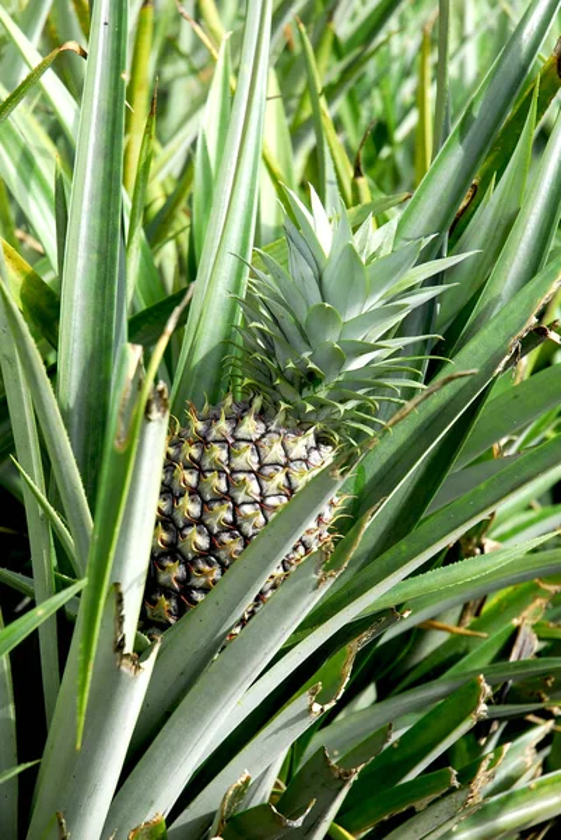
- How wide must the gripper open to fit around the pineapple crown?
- about 5.4 inches
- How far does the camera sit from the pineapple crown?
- about 32.3 inches
